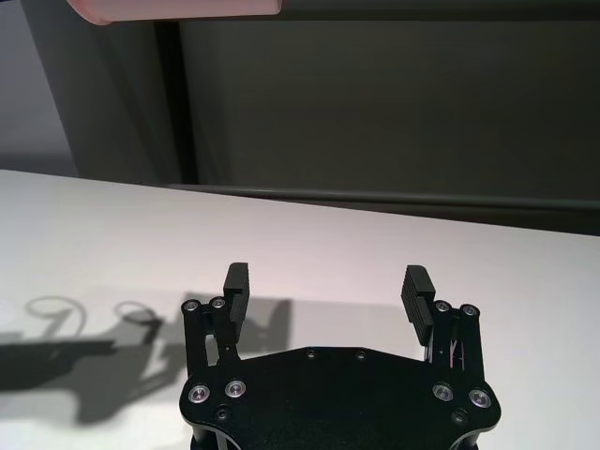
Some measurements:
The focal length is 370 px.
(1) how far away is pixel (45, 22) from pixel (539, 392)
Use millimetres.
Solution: approx 730 millimetres
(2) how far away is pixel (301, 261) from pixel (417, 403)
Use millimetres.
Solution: approx 265 millimetres
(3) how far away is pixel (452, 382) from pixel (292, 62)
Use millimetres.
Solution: approx 822 millimetres
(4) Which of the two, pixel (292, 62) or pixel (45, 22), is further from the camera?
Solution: Pixel (292, 62) sits farther back.
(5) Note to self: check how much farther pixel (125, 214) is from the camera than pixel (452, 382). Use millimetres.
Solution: Depth difference is 340 millimetres.
